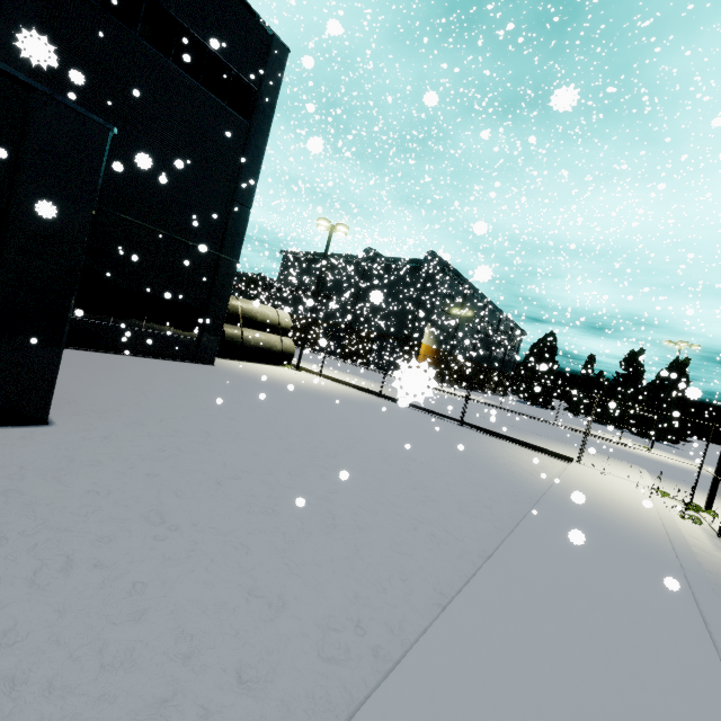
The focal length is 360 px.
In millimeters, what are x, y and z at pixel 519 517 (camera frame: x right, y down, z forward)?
(3285, 3239, 7430)

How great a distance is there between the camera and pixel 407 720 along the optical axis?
2.50m

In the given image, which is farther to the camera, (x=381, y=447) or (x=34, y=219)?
(x=381, y=447)

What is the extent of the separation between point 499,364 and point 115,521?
81191 mm

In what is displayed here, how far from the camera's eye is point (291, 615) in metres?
3.35

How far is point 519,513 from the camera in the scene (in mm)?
7707

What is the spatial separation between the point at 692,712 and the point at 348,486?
485 centimetres

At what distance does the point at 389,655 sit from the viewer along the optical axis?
319 cm

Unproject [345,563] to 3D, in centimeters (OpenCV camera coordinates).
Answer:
(-18, 246, 436)

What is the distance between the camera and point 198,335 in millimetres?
16547

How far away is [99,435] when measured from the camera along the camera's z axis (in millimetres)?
6234

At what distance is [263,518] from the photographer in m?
4.88

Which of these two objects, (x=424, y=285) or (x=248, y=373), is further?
(x=424, y=285)

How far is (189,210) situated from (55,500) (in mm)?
13889

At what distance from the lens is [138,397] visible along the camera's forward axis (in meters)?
9.03

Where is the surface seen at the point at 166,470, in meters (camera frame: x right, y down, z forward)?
(-3.00, 1.69, 5.56)

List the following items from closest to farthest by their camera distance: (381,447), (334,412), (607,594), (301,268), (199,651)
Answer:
(199,651)
(607,594)
(381,447)
(334,412)
(301,268)

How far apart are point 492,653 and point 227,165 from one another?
1826 cm

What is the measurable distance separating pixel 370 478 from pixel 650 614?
182 inches

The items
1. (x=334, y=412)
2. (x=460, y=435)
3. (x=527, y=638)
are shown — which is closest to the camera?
(x=527, y=638)

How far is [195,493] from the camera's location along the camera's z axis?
5086mm

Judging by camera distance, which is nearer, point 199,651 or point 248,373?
point 199,651

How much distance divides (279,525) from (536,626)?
3.18 metres
